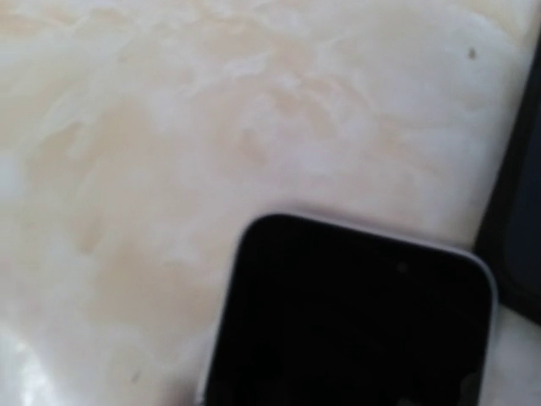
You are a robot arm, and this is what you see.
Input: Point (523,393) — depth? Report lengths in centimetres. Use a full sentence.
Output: Point (523,393) has a depth from the camera of 11.0 centimetres.
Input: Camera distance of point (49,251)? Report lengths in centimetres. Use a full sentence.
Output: Point (49,251) appears at a camera distance of 11.1 centimetres.
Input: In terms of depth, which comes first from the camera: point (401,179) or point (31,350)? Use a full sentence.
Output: In the comparison between point (401,179) and point (31,350), the closer to the camera is point (31,350).
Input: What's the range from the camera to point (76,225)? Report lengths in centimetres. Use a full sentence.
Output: Along the camera's viewing axis, point (76,225) is 11.4 centimetres out.
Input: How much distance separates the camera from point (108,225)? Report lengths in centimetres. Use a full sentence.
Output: The distance from the camera to point (108,225) is 11.4 centimetres.
